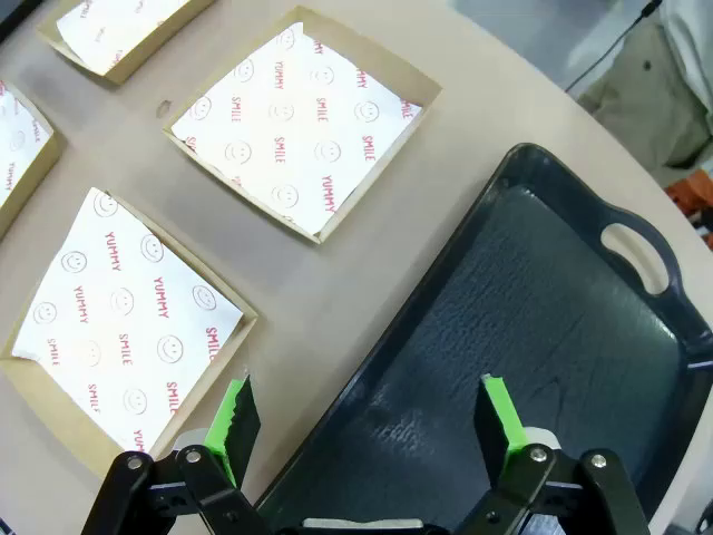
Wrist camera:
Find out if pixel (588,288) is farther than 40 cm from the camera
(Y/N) N
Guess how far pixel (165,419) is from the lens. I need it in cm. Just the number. 21.3
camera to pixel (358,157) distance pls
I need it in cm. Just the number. 26.8
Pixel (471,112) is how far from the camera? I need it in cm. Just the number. 28.9
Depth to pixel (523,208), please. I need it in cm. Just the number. 27.7
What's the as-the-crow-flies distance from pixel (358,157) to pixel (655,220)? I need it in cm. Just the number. 28.0
